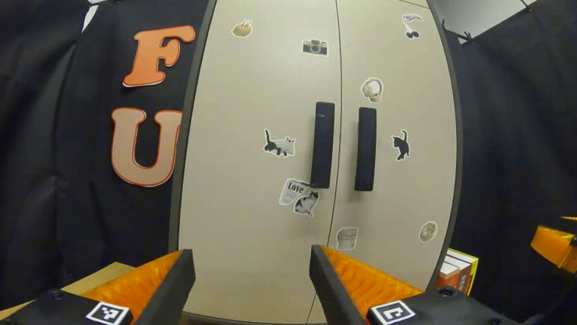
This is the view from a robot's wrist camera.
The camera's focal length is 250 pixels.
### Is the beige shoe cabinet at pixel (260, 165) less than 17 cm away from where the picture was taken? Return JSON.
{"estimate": false}

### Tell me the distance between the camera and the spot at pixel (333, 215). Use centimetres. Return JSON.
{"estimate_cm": 42.2}

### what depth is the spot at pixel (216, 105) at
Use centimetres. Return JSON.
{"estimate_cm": 40.5}

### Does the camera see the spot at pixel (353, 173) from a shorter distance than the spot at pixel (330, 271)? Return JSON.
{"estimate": false}

